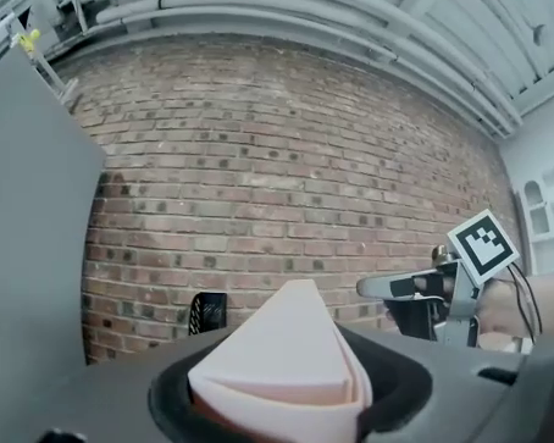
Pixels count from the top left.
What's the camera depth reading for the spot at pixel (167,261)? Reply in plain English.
Depth: 53.9 cm.
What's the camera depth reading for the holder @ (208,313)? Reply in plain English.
Depth: 51.4 cm.
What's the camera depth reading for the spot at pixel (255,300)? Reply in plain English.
Depth: 55.3 cm.
